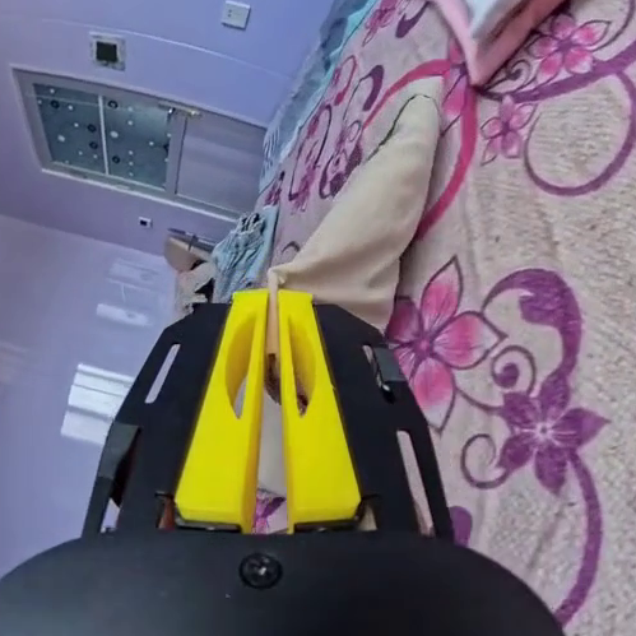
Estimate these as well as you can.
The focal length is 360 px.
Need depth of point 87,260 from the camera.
about 8.4ft
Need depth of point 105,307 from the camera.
about 8.3ft
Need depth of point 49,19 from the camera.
about 3.0ft
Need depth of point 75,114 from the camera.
about 4.8ft
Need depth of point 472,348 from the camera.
about 0.8ft
